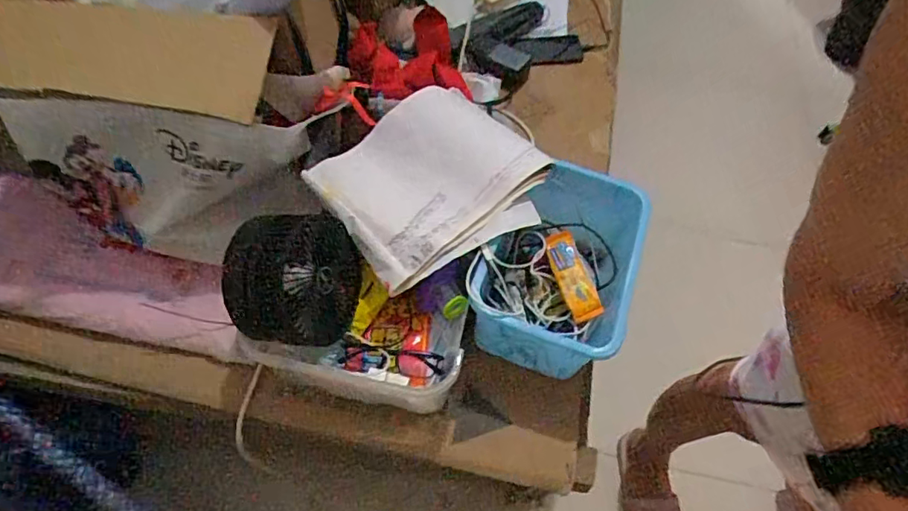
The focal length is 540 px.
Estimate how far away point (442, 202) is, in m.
0.697
